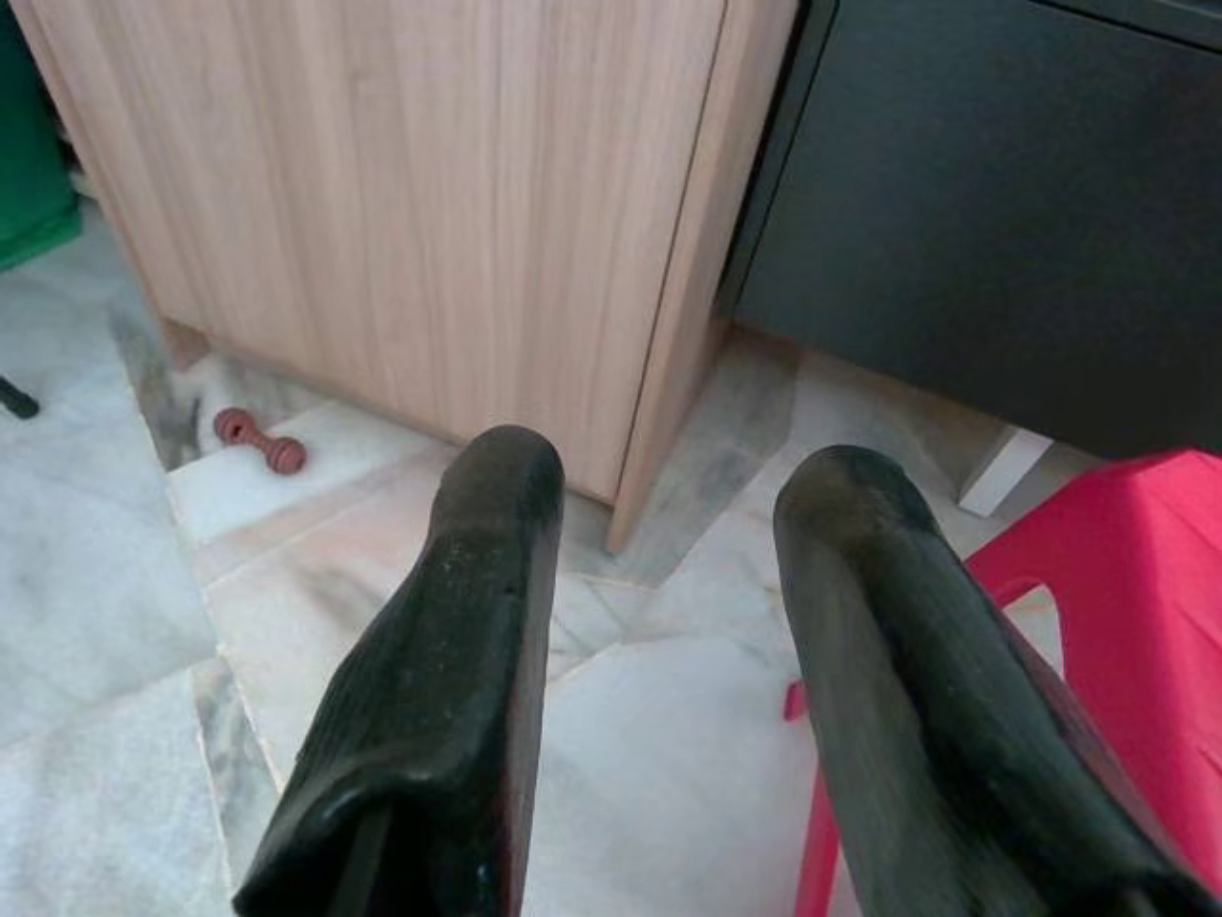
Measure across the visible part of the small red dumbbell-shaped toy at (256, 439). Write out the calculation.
Physical size ≈ 10.8 cm
Edges: (216, 416), (302, 465)
Size in the image = √((302 − 216)² + (465 − 416)²) = 99 px
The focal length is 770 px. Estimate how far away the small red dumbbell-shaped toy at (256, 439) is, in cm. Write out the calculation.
Distance = focal length × physical size ÷ size in the image = 770 × 10.8 ÷ 99 = 84.0 cm
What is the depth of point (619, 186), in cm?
50.0
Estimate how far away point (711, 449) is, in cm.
90.2
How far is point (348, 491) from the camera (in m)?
0.798
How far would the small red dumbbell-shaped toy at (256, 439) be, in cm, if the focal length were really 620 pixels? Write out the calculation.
Distance = focal length × physical size ÷ size in the image = 620 × 10.8 ÷ 99 = 67.6 cm
